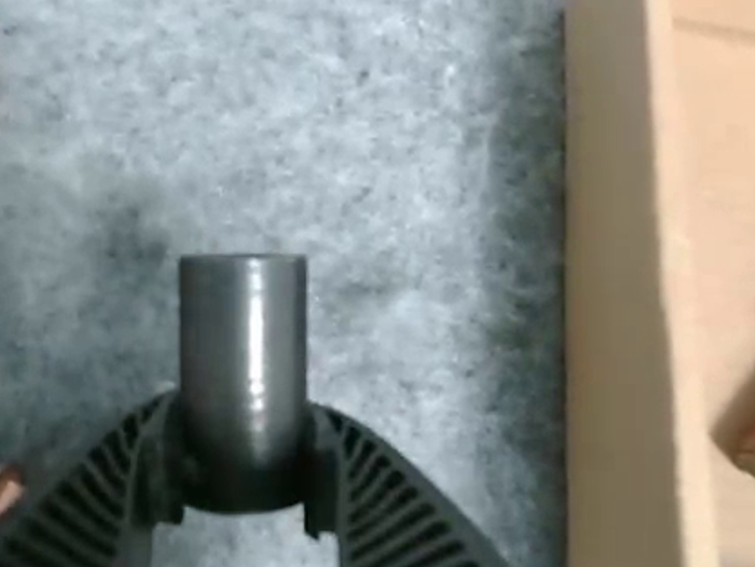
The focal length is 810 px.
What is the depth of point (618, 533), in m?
0.136
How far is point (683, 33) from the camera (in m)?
0.199
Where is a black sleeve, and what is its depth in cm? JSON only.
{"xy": [241, 352], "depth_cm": 11.3}
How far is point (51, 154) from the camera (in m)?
0.167
